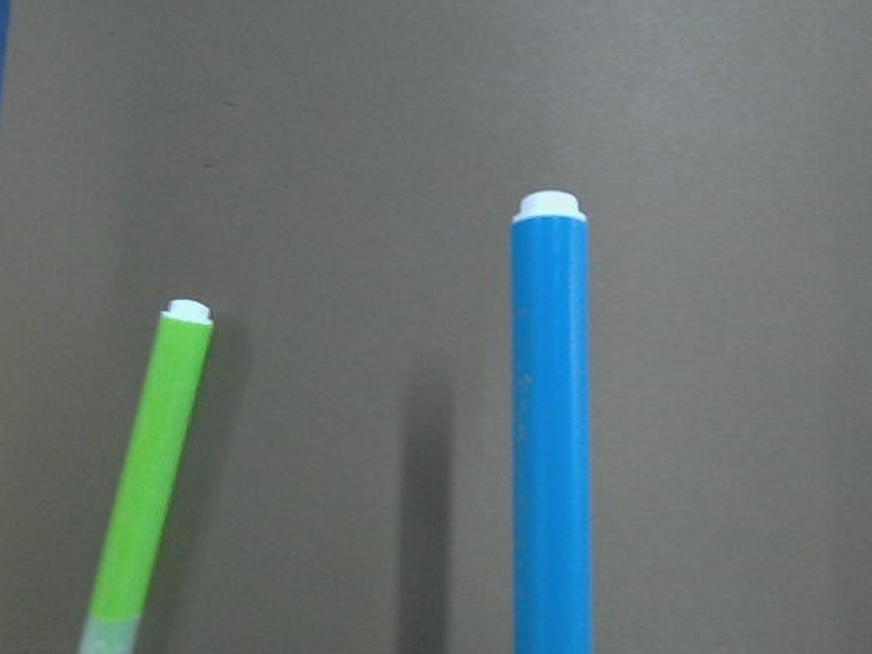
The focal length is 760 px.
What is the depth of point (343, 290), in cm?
24.1
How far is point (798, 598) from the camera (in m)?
0.232
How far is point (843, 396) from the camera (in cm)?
23.9
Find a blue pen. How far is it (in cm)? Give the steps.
Location: (549, 228)
Endpoints: (515, 450), (587, 450)
Size in the image = 587 - 515 = 72 px
True size ≈ 1.4 cm
Depth = focal length × true size / size in the image = 760 × 1.4 / 72 = 14.8 cm
